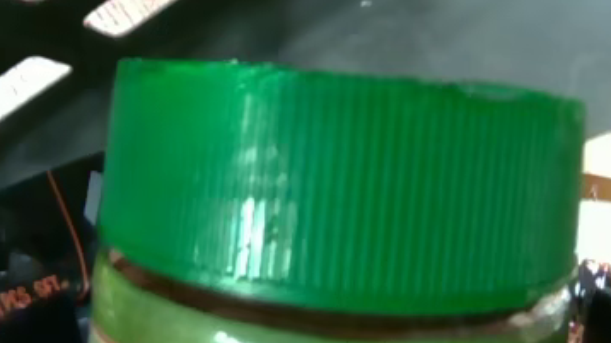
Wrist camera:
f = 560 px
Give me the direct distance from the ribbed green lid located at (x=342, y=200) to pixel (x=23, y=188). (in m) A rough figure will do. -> About 0.09 metres
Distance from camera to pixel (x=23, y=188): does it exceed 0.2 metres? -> No
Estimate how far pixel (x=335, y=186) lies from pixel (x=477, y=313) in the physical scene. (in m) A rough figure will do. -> About 0.02 metres
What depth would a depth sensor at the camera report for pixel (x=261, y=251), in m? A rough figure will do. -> About 0.06 metres
